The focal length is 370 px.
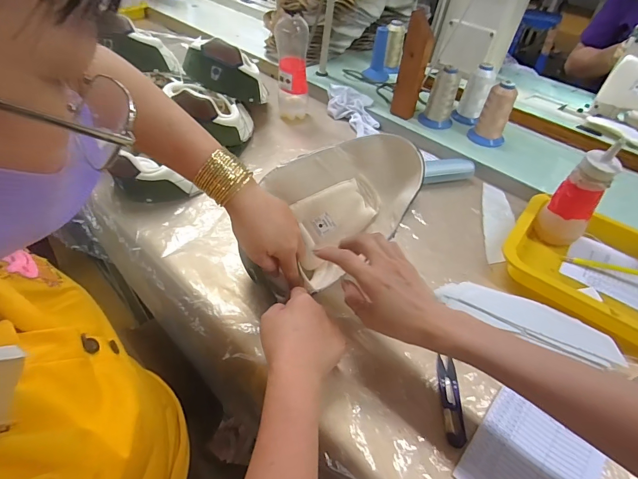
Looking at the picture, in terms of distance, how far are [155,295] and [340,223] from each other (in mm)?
278

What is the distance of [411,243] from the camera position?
1.832 ft

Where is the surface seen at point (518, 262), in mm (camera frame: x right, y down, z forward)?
(263, 31, 490)

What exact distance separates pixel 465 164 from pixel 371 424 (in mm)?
476

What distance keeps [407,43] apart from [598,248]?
1.558 feet

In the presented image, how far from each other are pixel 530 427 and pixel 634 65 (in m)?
0.726

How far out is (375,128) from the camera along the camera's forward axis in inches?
30.48

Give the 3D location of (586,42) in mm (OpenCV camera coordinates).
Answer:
(738, -543, 1022)

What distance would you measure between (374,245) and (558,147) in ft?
1.899

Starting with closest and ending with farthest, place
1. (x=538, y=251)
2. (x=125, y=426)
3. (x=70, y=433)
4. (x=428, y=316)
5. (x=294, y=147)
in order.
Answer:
(x=70, y=433) < (x=125, y=426) < (x=428, y=316) < (x=538, y=251) < (x=294, y=147)

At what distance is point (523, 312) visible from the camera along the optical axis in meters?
0.439

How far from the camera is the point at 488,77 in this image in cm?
72.7

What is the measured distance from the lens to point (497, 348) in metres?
0.314

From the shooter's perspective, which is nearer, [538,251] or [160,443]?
[160,443]

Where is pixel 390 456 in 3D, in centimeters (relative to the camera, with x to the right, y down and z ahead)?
(6.8, 20.8, 35.6)

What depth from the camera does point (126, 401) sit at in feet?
0.858

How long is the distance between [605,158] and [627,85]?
15.46 inches

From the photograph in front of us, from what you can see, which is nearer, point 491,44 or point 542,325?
point 542,325

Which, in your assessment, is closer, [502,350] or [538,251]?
[502,350]

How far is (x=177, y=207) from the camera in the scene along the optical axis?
0.597 m

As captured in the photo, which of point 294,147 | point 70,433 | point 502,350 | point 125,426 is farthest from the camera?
point 294,147

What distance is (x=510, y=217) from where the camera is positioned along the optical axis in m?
0.601

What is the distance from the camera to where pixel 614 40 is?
946 millimetres
